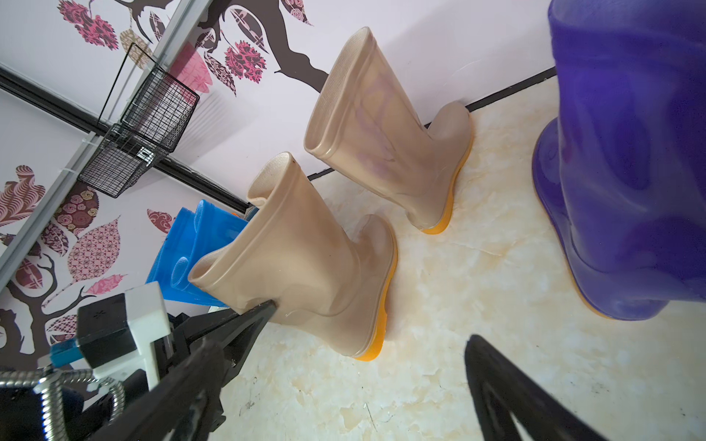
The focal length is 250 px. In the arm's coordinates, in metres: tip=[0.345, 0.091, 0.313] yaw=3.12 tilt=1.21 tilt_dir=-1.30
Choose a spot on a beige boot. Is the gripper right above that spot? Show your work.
Beige boot: pixel (368, 136)
Spot straight below the gripper: (505, 395)
Error right in the image ≈ -0.020 m
Error up in the image ≈ 0.212 m
Image right, in the arm's axes = (cos(yaw), sin(yaw)) = (cos(3.12), sin(3.12)) = (-1.000, 0.022)
Image up, in the arm's axes = (-sin(yaw), cos(yaw)) = (-0.022, -1.000)
Move = error right × image right + error up × image up = -0.020 × (-1.000, 0.022) + 0.212 × (-0.022, -1.000) = (0.015, -0.212) m
Target = tip + move = (0.345, 0.091) + (0.015, -0.212) = (0.360, -0.121) m
Distance to move = √(0.015² + (-0.212)²) = 0.213 m
Lined up (within 0.02 m)? 0.213 ≥ 0.02, so no
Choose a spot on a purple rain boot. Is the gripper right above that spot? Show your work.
Purple rain boot: pixel (619, 161)
Spot straight below the gripper: (505, 395)
Error right in the image ≈ 0.134 m
Error up in the image ≈ 0.097 m
Image right, in the arm's axes = (cos(yaw), sin(yaw)) = (cos(3.12), sin(3.12)) = (-1.000, 0.022)
Image up, in the arm's axes = (-sin(yaw), cos(yaw)) = (-0.022, -1.000)
Move = error right × image right + error up × image up = 0.134 × (-1.000, 0.022) + 0.097 × (-0.022, -1.000) = (-0.136, -0.094) m
Target = tip + move = (0.345, 0.091) + (-0.136, -0.094) = (0.209, -0.003) m
Distance to move = √((-0.136)² + (-0.094)²) = 0.165 m
Lined up (within 0.02 m)? 0.165 ≥ 0.02, so no
